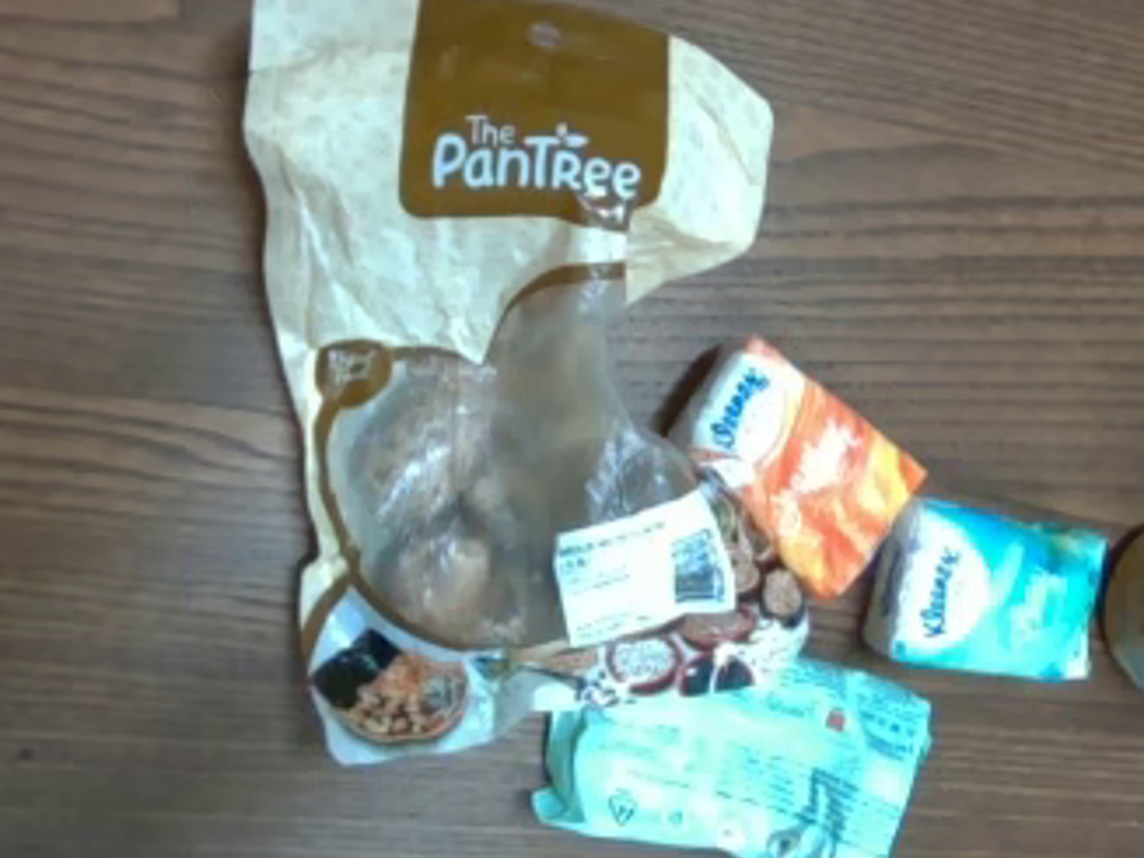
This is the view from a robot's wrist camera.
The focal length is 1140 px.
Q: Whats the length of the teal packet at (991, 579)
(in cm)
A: 7 centimetres
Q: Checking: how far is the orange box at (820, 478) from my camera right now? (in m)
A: 0.35 metres
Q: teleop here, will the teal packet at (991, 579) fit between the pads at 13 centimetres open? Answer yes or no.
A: yes
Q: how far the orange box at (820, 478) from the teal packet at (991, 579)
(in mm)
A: 66 millimetres
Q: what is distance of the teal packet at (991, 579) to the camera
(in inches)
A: 14 inches
